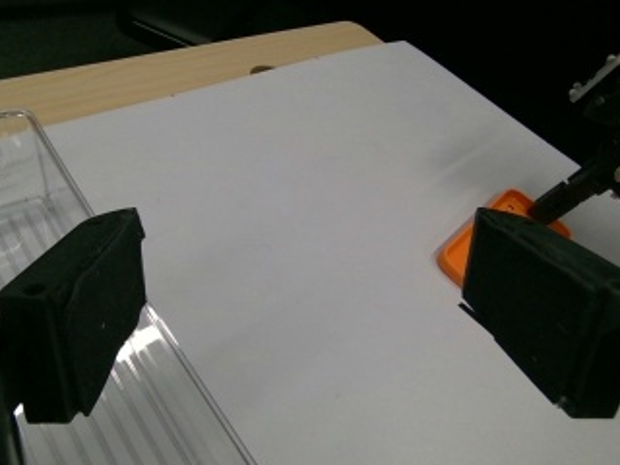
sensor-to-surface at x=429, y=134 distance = 48.7 centimetres
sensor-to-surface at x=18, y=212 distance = 26.7 centimetres
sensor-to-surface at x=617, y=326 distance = 6.9 centimetres
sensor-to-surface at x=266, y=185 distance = 35.9 centimetres
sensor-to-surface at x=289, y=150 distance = 39.6 centimetres
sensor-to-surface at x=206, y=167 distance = 35.0 centimetres
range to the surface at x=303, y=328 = 28.6 centimetres
